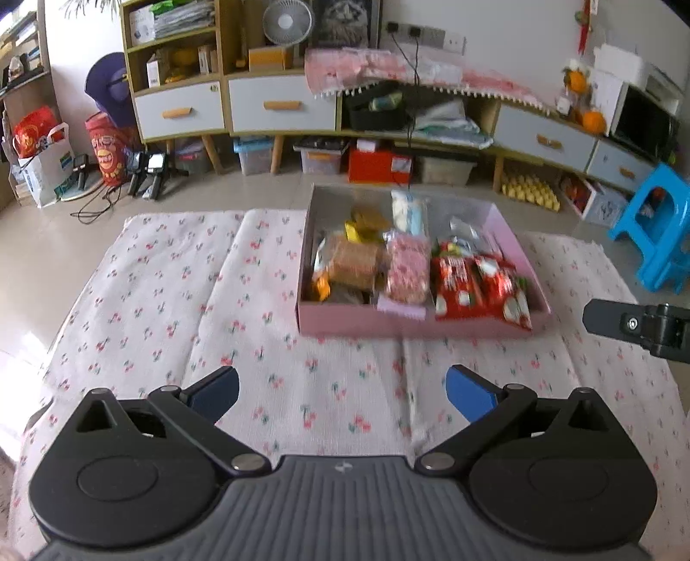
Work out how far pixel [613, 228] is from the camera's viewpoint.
1019 millimeters

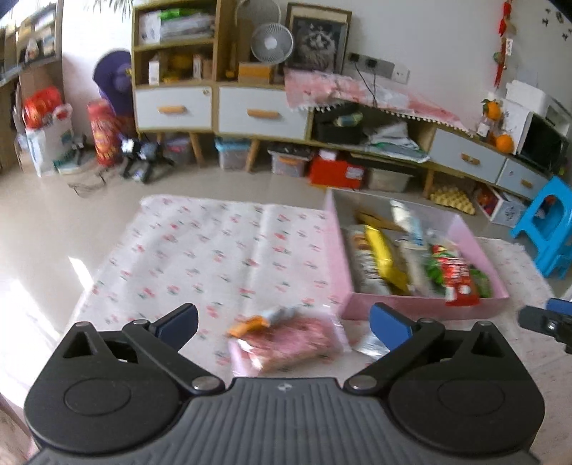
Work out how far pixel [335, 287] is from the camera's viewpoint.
294 millimeters

